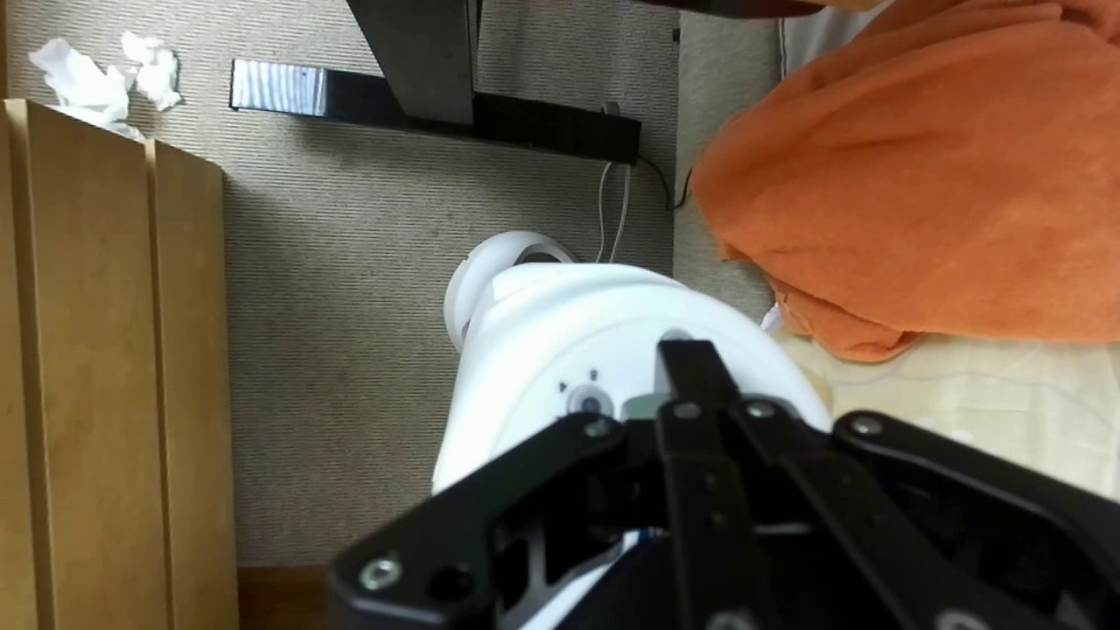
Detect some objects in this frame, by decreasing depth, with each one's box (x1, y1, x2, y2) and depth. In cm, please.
crumpled white tissue: [121, 32, 182, 111], 103.2 cm
crumpled white tissue: [29, 38, 144, 141], 100.8 cm
black table leg: [230, 60, 640, 164], 98.7 cm
wooden cabinet: [0, 101, 237, 630], 70.9 cm
crumpled white tissue: [760, 303, 784, 334], 66.1 cm
black table leg: [347, 0, 473, 125], 62.6 cm
orange blanket: [692, 0, 1120, 361], 45.3 cm
white plastic appliance: [433, 232, 832, 630], 19.0 cm

